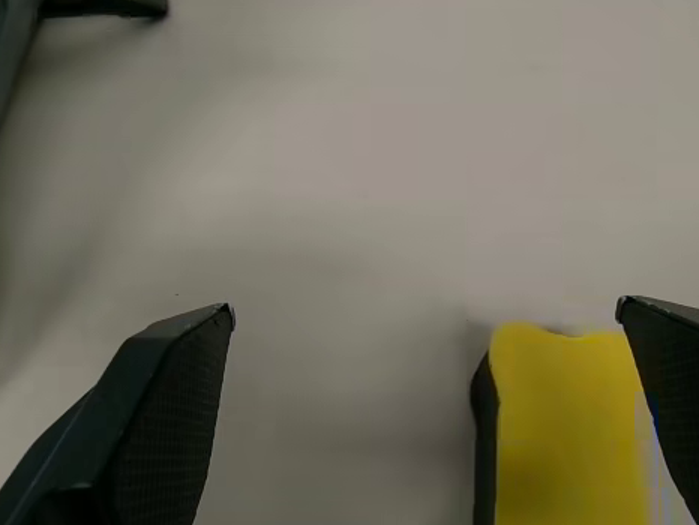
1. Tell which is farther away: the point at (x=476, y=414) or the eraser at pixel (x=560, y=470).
The point at (x=476, y=414).
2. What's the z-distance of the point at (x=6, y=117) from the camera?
18.4 centimetres.
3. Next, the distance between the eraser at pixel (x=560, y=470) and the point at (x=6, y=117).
18.4 centimetres.
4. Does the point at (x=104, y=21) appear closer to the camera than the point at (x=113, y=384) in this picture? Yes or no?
No.
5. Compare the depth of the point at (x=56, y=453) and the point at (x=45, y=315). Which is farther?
The point at (x=45, y=315).
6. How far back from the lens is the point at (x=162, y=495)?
7.2 centimetres.
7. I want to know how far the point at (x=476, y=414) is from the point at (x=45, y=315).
11.5 centimetres.
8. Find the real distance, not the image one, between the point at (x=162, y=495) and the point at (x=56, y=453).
1.5 centimetres.
